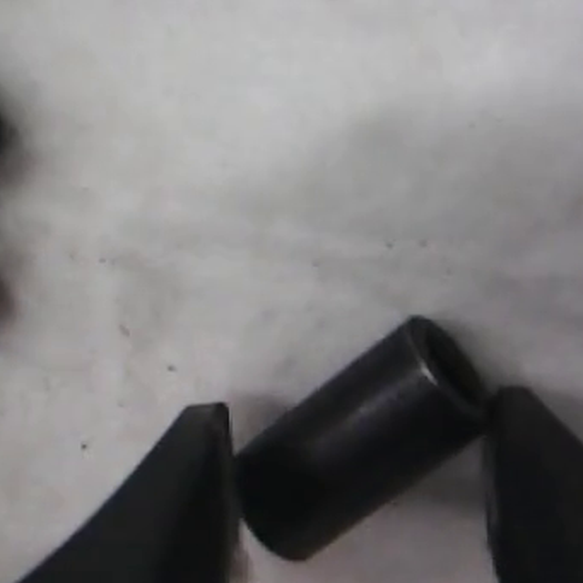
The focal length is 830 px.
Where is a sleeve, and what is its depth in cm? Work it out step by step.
Location: (353, 436)
Edge pixels: (250, 525), (467, 359)
Size in the image = sqrt((467 - 250)^2 + (525 - 359)^2) = 273 px
Physical size: about 3.6 cm
Distance = focal length * physical size / size in the image = 830 * 3.6 / 273 = 10.9 cm
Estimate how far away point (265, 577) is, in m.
0.130
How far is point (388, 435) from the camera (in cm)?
10.3
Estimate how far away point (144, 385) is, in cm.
12.6
